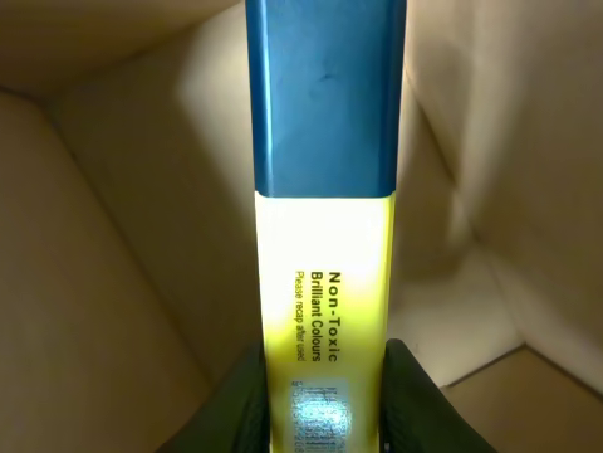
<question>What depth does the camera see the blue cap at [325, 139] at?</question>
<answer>Roughly 6.1 cm from the viewpoint.</answer>
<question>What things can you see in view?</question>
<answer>a capped marker, black gripper fingers, a cardboard box</answer>
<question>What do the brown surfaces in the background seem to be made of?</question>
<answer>They seem to be made of cardboard.</answer>
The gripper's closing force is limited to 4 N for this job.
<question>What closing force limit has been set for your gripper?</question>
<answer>The closing force limit is 4 N.</answer>
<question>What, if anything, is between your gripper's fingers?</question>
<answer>a yellow and blue marker</answer>
